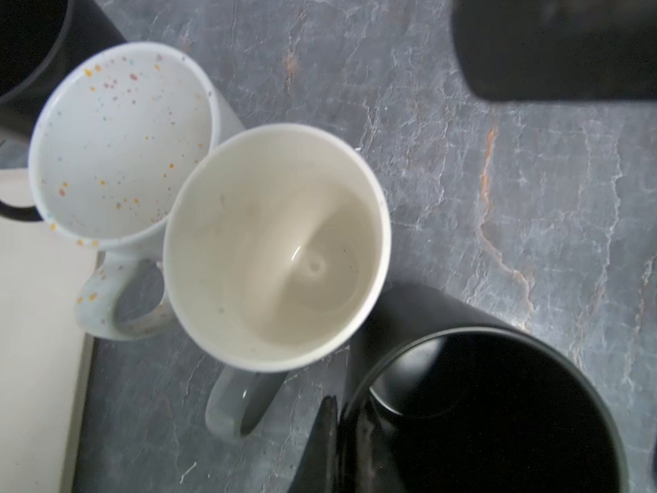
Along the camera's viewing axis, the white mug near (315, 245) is 188 mm out.
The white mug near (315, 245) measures 81 mm across.
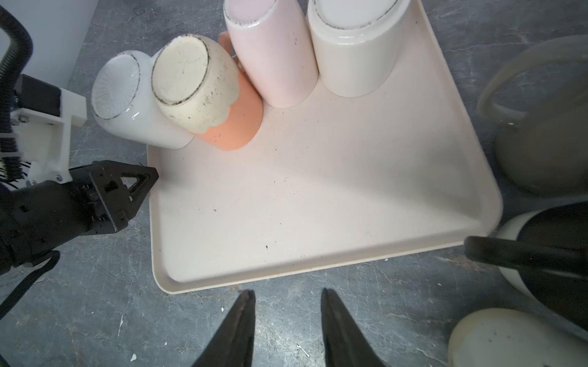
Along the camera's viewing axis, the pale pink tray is 220 mm out.
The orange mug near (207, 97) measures 84 mm across.
